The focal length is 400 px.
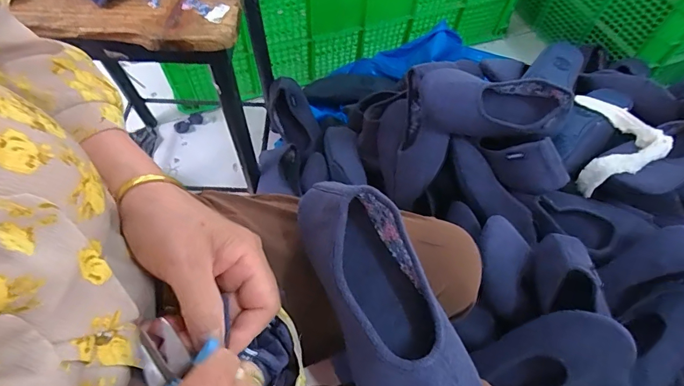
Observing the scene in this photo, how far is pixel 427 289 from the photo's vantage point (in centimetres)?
33.7

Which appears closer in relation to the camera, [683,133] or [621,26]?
[683,133]

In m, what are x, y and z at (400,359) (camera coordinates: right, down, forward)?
(0.045, 0.126, 0.302)

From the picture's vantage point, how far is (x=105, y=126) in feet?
0.940

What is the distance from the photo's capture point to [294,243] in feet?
1.280

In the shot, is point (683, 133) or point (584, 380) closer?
point (584, 380)

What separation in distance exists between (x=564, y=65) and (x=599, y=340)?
49.1 cm

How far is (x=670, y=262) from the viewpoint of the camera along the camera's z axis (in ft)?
1.820

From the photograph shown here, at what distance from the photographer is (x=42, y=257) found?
0.168 metres

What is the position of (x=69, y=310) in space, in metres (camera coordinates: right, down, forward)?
(-0.119, 0.051, 0.177)

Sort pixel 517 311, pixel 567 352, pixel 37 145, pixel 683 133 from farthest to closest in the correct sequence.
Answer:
pixel 683 133, pixel 517 311, pixel 567 352, pixel 37 145

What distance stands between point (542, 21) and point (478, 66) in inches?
27.74

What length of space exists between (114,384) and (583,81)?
88.5 centimetres

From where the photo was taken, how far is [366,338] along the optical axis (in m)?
0.315

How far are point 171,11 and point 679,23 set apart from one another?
3.537 ft

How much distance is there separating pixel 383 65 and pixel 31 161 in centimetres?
97.0

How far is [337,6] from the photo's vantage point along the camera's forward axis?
0.954m

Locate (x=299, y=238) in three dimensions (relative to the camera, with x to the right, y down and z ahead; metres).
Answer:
(-0.041, 0.045, 0.394)

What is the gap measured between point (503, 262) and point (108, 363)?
478 millimetres

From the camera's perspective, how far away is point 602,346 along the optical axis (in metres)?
0.467

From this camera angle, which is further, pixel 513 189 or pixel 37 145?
pixel 513 189

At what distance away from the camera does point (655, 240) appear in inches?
23.30

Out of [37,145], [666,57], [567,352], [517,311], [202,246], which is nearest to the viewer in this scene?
[37,145]
